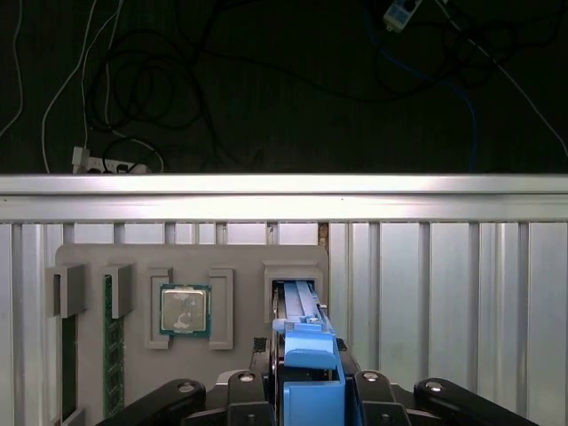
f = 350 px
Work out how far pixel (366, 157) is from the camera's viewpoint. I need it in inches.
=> 43.9 in
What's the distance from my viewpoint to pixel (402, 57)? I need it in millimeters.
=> 1109 mm
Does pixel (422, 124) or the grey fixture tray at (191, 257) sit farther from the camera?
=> Pixel (422, 124)
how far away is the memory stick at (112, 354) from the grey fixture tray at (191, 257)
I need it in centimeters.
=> 8.7 cm
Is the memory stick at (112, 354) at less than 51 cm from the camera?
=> Yes
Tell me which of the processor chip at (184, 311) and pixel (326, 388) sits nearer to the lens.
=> Pixel (326, 388)
